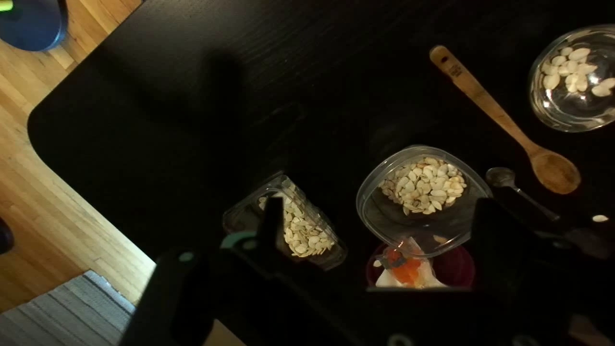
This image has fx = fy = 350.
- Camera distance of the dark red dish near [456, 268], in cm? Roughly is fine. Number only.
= 62
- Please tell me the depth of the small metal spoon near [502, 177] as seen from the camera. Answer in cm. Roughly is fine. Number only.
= 53
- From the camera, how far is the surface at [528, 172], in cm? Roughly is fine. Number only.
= 53
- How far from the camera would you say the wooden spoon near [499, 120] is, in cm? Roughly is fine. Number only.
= 49
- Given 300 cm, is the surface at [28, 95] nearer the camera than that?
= yep
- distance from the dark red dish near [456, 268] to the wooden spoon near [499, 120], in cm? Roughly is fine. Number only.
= 27
